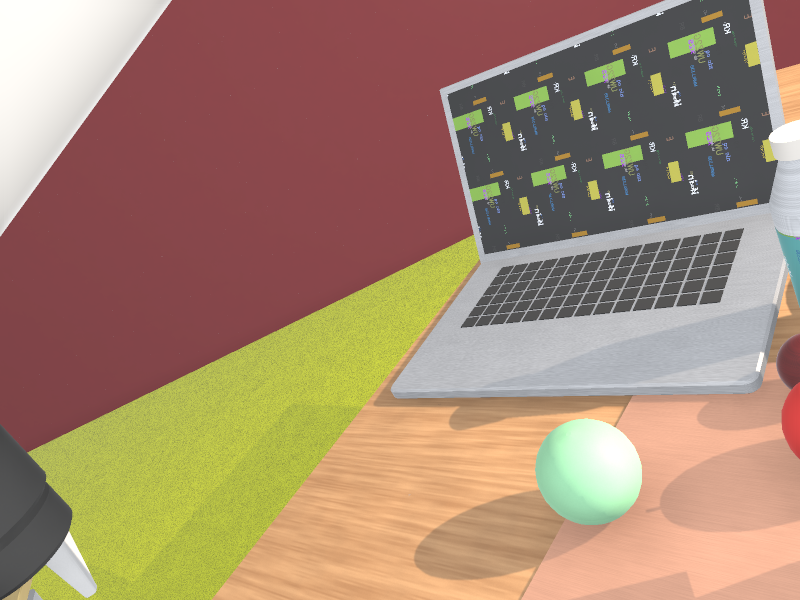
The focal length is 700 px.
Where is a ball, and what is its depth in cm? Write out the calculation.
Location: (588, 472)
Endpoints: (535, 472), (641, 472)
Span in the image = 641 − 535 = 106 px
True span ≈ 6.4 cm
Depth = focal length × true span / span in the image = 700 × 6.4 / 106 = 42.3 cm
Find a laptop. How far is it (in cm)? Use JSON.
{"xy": [617, 214], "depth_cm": 72.4}
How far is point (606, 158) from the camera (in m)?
0.717
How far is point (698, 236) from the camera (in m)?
0.658
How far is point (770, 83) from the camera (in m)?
0.608
